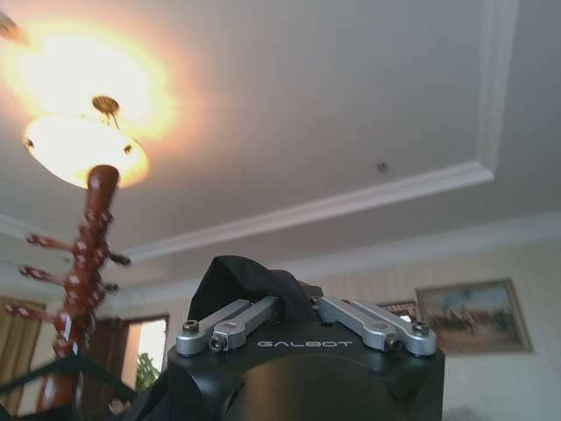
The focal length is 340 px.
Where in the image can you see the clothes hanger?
[86, 254]

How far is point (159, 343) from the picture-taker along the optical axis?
4.440 meters

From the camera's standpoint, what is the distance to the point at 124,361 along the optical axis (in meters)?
4.494

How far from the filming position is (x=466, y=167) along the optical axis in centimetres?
237.6

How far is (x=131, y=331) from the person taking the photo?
15.125 feet

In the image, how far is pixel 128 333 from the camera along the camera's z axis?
4605mm

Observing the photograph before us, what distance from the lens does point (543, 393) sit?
8.190ft
